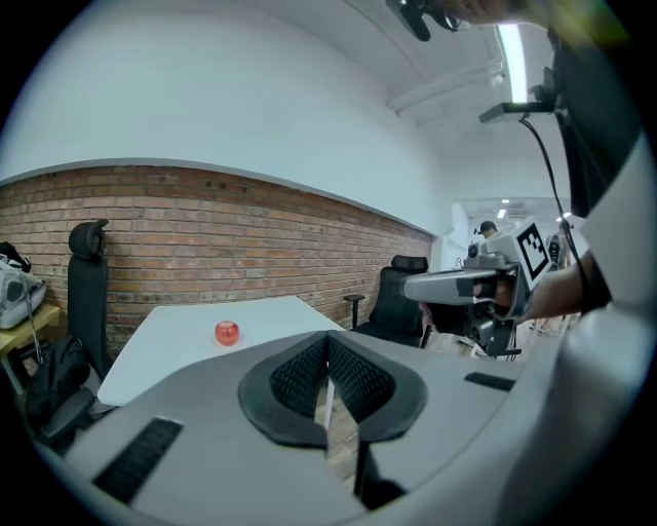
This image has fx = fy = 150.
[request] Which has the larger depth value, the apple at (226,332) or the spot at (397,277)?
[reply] My answer is the spot at (397,277).
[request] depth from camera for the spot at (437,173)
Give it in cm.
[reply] Around 229.0 centimetres.
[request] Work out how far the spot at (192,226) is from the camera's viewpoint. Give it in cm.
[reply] Roughly 60.5 centimetres from the viewpoint.
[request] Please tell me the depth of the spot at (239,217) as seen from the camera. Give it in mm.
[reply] Approximately 743 millimetres.
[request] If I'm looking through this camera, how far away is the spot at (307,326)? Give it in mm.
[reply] 618 millimetres or so.
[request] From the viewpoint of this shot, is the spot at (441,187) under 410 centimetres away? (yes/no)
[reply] yes
